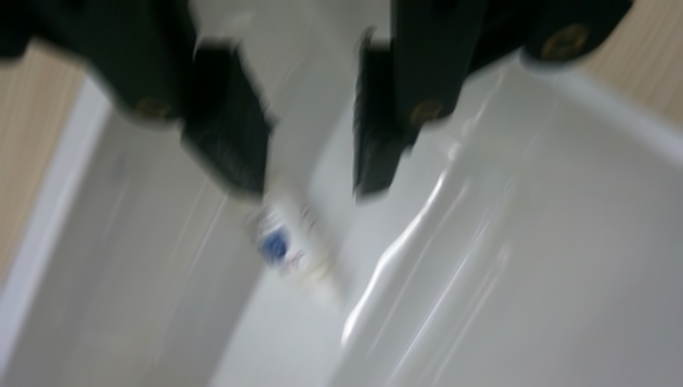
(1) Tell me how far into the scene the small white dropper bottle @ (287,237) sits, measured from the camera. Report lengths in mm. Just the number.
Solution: 197
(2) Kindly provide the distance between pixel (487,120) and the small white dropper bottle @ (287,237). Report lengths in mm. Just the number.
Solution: 136
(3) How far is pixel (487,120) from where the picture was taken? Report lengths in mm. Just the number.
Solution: 207
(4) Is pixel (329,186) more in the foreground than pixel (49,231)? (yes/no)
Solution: No
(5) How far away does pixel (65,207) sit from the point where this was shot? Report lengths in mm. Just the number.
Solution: 79
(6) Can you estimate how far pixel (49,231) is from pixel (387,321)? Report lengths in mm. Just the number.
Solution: 191
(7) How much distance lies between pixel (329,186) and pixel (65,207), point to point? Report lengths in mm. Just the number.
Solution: 143
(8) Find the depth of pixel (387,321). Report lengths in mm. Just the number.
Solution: 227
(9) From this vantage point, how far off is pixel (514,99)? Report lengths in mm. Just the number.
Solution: 205
